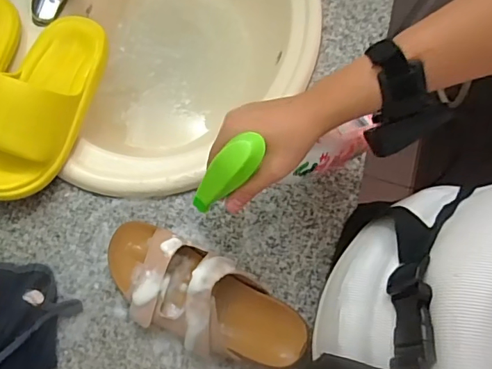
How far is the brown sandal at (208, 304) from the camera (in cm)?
53.6
